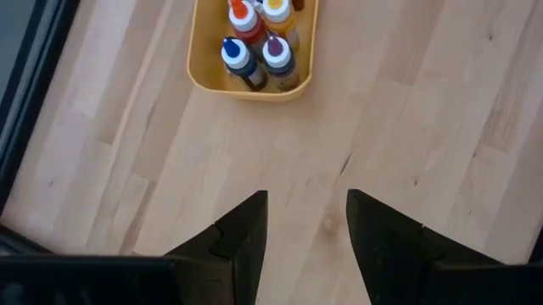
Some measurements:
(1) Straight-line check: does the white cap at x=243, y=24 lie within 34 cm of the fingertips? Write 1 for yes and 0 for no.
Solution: 1
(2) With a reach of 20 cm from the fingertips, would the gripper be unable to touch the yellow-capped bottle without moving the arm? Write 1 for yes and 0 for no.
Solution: 1
